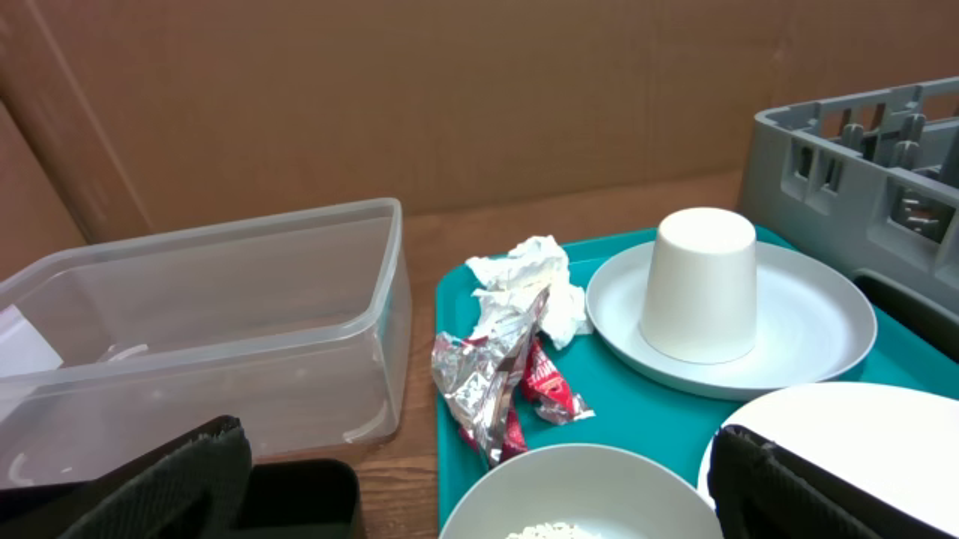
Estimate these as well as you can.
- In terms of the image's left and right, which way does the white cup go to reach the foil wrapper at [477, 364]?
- Left
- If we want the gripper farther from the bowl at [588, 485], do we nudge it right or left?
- Left
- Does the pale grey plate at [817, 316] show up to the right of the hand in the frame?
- Yes
